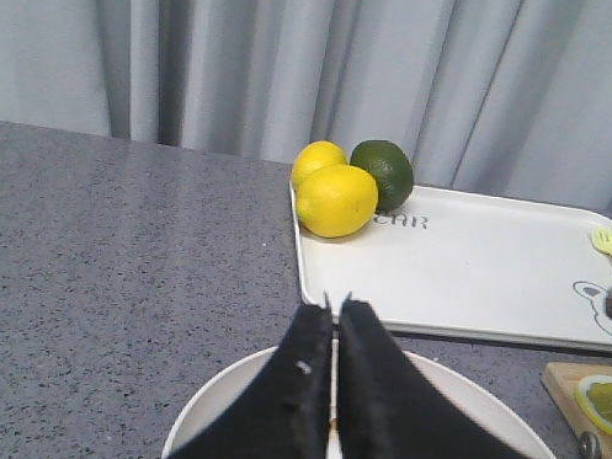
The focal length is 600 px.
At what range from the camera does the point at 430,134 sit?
0.72 meters

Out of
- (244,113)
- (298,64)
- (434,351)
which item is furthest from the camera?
(244,113)

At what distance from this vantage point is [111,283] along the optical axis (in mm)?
440

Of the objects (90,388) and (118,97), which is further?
(118,97)

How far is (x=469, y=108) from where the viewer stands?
2.290 ft

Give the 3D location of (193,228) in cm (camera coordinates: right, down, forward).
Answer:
(-9.7, -0.1, 53.1)

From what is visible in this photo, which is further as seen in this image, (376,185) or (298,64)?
(298,64)

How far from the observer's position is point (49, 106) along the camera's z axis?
677mm

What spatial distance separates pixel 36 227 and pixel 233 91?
0.29 m

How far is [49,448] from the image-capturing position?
0.31 m

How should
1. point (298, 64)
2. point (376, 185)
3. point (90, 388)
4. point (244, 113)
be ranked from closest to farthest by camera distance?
point (90, 388)
point (376, 185)
point (298, 64)
point (244, 113)

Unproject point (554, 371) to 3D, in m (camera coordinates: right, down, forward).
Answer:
(0.167, 0.095, 0.404)

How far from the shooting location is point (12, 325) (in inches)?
15.12

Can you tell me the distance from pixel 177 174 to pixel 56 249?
183 mm

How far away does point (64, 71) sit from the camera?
660 millimetres

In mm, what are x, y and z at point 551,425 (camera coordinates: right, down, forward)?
(154, 122, 381)

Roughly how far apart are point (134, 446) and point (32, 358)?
0.09 m

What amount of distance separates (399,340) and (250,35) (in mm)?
408

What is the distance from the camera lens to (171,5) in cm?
66.1

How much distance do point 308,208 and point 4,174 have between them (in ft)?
0.92

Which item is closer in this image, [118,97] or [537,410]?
[537,410]

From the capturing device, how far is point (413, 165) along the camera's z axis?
742mm

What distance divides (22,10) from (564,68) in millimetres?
604
